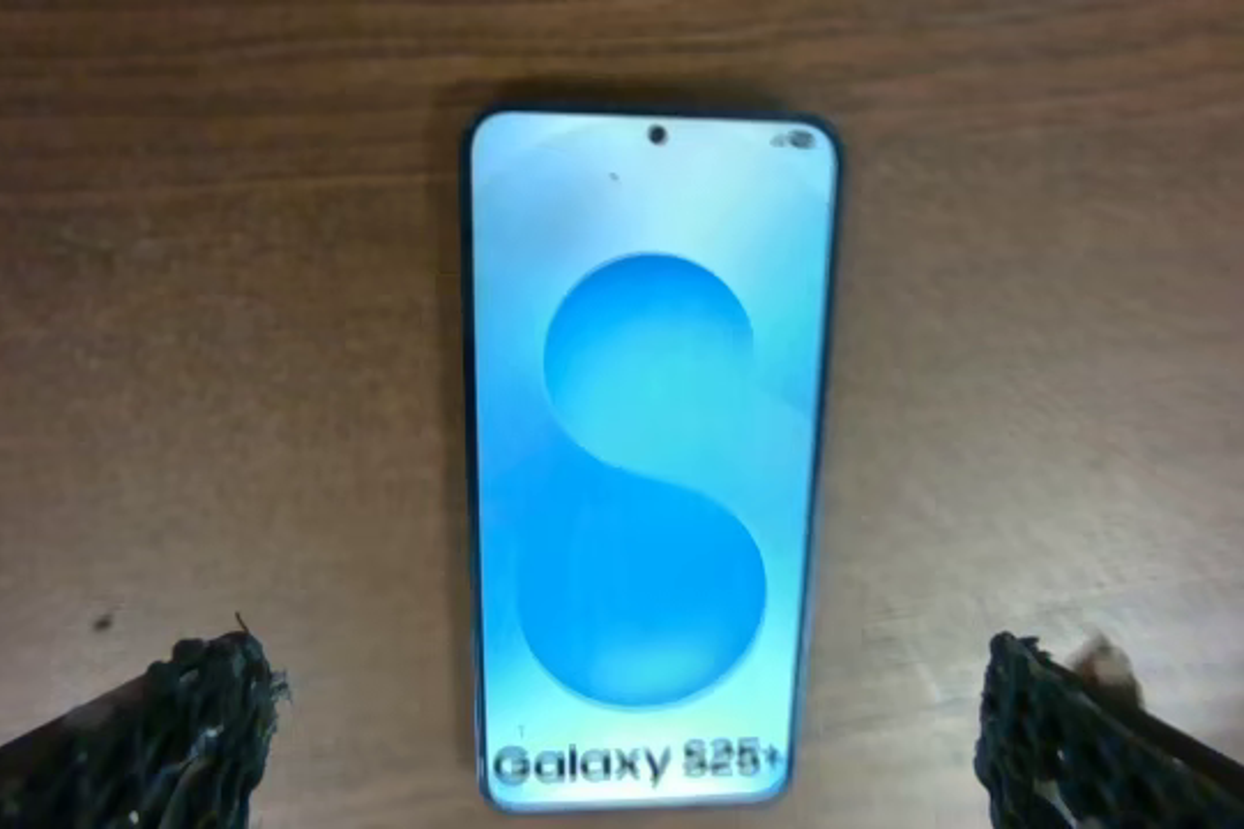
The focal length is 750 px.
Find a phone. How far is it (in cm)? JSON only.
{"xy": [653, 215], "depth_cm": 15.1}
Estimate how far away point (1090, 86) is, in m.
0.164
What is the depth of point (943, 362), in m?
0.174
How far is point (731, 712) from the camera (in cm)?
17.8
